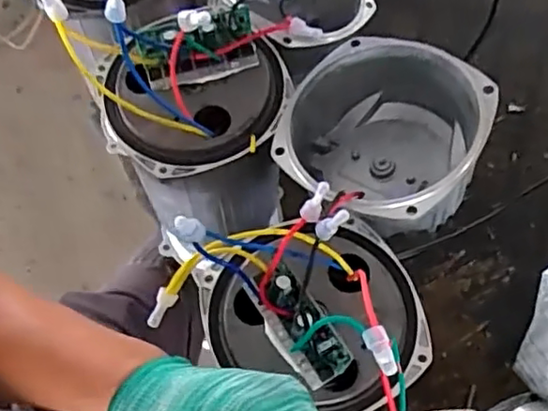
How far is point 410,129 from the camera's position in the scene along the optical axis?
1.658 feet

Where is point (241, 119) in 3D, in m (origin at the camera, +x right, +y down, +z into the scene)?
(-0.023, -0.058, 0.453)

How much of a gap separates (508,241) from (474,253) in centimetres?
4.3

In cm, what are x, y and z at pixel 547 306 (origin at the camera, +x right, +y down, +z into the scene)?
(23.1, 8.7, 51.7)

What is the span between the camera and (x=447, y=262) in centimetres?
63.8

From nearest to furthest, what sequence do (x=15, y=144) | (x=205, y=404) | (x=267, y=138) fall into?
1. (x=205, y=404)
2. (x=267, y=138)
3. (x=15, y=144)

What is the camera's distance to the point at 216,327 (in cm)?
39.5

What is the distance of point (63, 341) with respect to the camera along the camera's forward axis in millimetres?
333

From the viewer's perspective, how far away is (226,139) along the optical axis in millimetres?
442

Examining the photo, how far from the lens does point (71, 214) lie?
65.58 inches

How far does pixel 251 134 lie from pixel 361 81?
3.94 inches

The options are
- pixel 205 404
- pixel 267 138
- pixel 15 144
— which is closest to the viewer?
pixel 205 404

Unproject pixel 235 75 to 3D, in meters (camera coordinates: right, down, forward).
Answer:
(-0.028, -0.091, 0.467)

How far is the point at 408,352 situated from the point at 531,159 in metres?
0.411

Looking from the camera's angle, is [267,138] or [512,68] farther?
[512,68]

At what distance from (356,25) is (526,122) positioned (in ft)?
0.954

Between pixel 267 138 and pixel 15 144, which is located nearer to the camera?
pixel 267 138

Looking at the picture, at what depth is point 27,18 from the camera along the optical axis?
1.917m

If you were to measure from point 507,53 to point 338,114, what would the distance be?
1.125ft

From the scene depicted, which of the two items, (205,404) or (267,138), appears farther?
(267,138)

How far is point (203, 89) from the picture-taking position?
46.5 centimetres

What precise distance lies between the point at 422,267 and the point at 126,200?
1170 millimetres

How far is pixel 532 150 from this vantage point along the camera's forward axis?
2.315 ft
